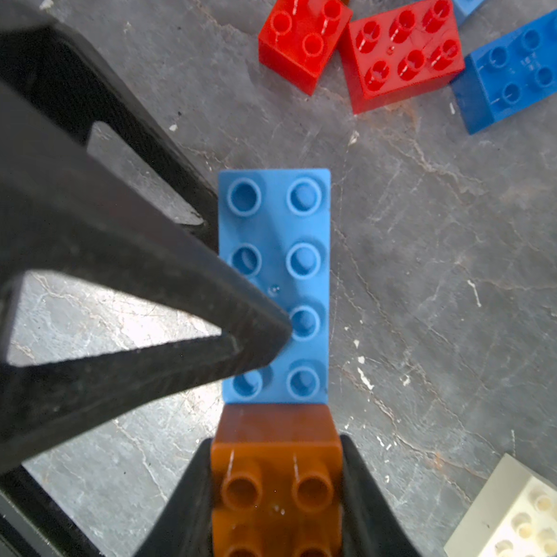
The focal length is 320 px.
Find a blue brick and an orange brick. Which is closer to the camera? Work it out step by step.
Blue brick: at (534, 60), depth ≈ 14.5 cm
Orange brick: at (275, 447), depth ≈ 7.7 cm
Comparison: 7.7 < 14.5
Closer to the camera: orange brick
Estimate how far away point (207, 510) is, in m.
0.07
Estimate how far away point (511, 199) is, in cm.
16.9
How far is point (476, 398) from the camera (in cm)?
17.8
